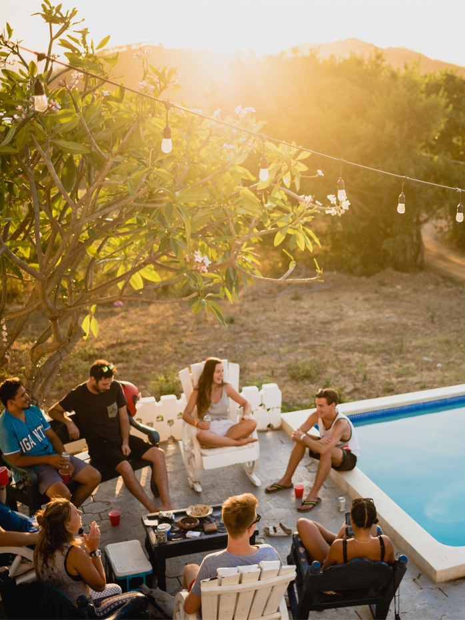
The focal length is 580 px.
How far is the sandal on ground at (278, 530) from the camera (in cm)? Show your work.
Endpoints: (263, 533), (292, 531)
Real size ≈ 23.7 cm
Apparent size = √((292 - 263)² + (533 - 531)²) = 29 px
Depth = focal length × real size / apparent size = 580 × 23.7 / 29 = 474.0 cm
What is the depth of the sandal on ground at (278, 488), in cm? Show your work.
Endpoints: (264, 491), (292, 484)
Real size ≈ 26.3 cm
Apparent size = √((292 - 264)² + (491 - 484)²) = 29 px
Depth = focal length × real size / apparent size = 580 × 26.3 / 29 = 526.0 cm
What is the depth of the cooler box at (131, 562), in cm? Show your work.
Endpoints: (115, 543), (128, 591)
Real size ≈ 32.9 cm
Apparent size = √((128 - 115)² + (591 - 543)²) = 50 px
Depth = focal length × real size / apparent size = 580 × 32.9 / 50 = 381.6 cm
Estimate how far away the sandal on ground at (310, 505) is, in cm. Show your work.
Endpoints: (296, 508), (320, 502)
Real size ≈ 21.9 cm
Apparent size = √((320 - 296)² + (508 - 502)²) = 25 px
Depth = focal length × real size / apparent size = 580 × 21.9 / 25 = 508.1 cm
